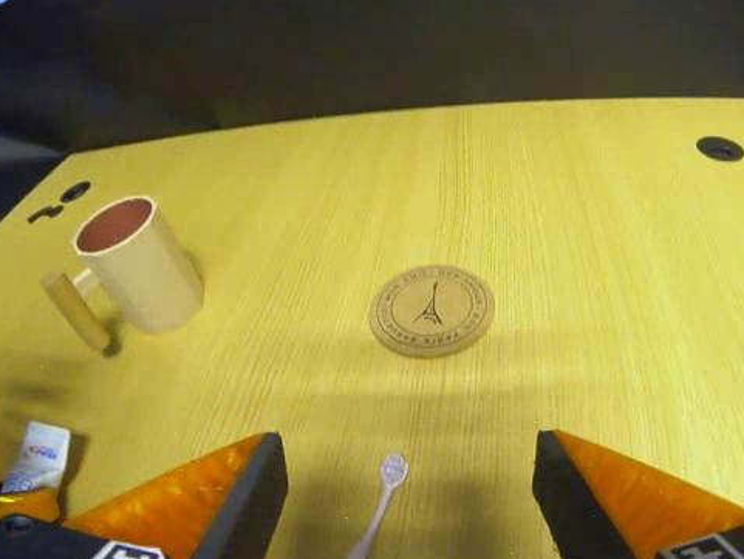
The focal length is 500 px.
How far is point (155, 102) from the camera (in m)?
0.624
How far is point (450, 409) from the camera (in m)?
0.278
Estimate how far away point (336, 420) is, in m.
0.283
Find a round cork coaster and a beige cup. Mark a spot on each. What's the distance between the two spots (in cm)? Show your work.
Round cork coaster: at (436, 304), depth ≈ 34.6 cm
Beige cup: at (127, 245), depth ≈ 31.7 cm
Gap in the image plane ≈ 22.2 cm
Depth gap = 34.6 − 31.7 = 2.9 cm
Distance = √(gap in the image plane² + depth gap²) = √(22.2² + 2.9²) = 22.4 cm
